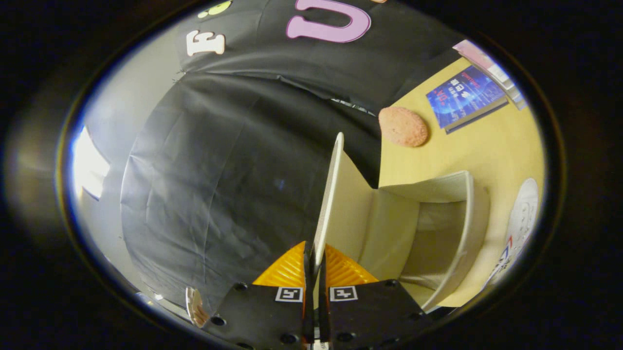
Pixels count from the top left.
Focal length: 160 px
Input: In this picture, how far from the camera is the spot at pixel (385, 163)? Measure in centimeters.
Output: 61.4 centimeters
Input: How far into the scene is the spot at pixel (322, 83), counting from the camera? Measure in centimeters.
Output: 69.0 centimeters
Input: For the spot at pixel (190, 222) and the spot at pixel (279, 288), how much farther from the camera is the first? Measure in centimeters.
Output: 44.0 centimeters
